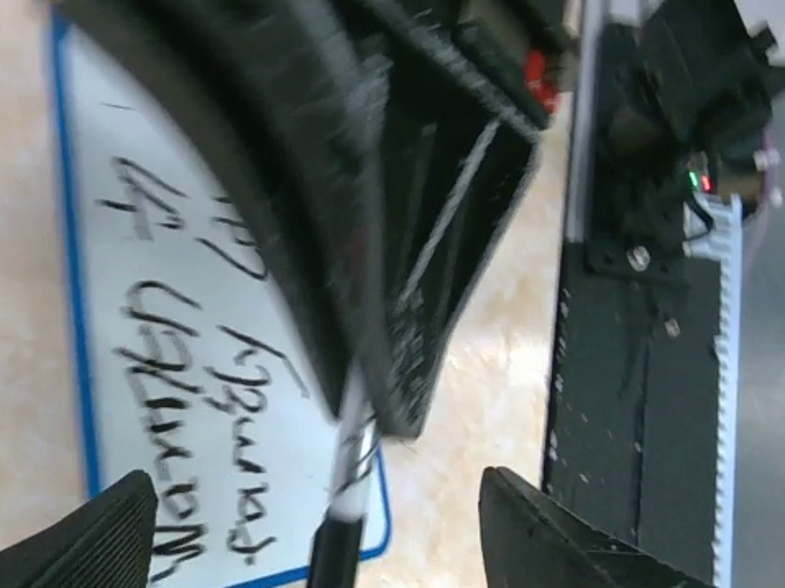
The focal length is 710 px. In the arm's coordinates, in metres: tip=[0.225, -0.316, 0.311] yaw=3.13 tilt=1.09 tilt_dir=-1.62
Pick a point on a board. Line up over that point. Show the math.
Board: at (171, 214)
Spot straight below the gripper: (286, 524)
Error right in the picture: about -0.056 m
Error up in the picture: about 0.133 m
Picture right, in the arm's axes = (cos(yaw), sin(yaw)) = (cos(3.13), sin(3.13)) = (-1.000, 0.012)
Picture up, in the arm's axes = (-sin(yaw), cos(yaw)) = (-0.012, -1.000)
Move = error right * picture right + error up * picture up = -0.056 * (-1.000, 0.012) + 0.133 * (-0.012, -1.000) = (0.054, -0.134) m
New position = tip + move = (0.225, -0.316) + (0.054, -0.134) = (0.279, -0.450) m
Distance to move = sqrt(0.054^2 + (-0.134)^2) = 0.144 m
Lined up to begin with (within 0.02 m)? 0.144 >= 0.02, so no
